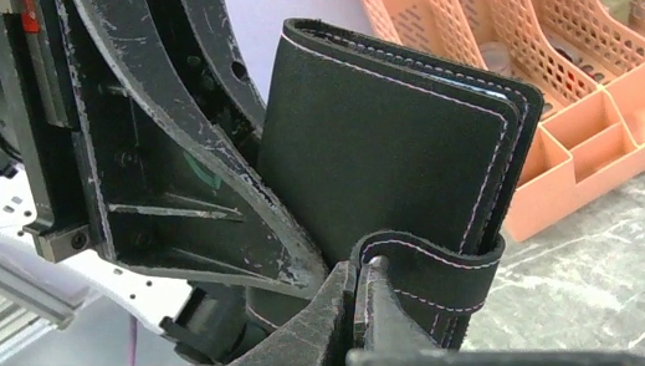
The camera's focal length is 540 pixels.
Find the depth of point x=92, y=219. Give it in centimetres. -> About 19.4 cm.
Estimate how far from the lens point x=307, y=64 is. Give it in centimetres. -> About 15.2 cm.
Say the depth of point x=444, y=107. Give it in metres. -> About 0.136 m.
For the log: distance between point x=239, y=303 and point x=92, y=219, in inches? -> About 14.9 in.
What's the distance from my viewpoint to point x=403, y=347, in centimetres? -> About 8.4 cm.
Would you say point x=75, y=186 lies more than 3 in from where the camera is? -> Yes.
